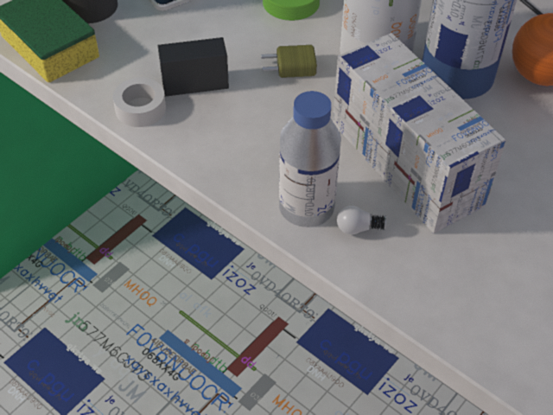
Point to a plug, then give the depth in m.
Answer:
(294, 60), 0.876 m

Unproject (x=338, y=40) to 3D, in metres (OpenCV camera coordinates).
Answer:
(0.066, -0.178, 0.926)

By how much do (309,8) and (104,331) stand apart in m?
0.977

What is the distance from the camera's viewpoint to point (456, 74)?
0.849 metres

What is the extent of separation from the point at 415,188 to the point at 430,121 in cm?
6.3

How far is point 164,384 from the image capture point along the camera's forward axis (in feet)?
5.406

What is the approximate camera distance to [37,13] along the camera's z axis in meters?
0.892

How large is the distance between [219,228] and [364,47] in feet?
3.694

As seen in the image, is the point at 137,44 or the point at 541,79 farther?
the point at 137,44

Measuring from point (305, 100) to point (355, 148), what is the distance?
151 mm

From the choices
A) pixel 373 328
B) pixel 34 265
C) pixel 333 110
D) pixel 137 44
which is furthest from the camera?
pixel 34 265

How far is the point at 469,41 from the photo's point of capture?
814 millimetres

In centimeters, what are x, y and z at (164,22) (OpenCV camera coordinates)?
(-12.1, -20.0, 94.2)

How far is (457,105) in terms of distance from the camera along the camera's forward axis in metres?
0.742

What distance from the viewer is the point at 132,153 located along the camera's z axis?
836mm

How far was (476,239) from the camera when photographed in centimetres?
76.4

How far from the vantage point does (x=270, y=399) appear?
1630 mm

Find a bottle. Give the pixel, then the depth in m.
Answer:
(309, 162), 0.703 m

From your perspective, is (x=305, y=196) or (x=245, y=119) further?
(x=245, y=119)
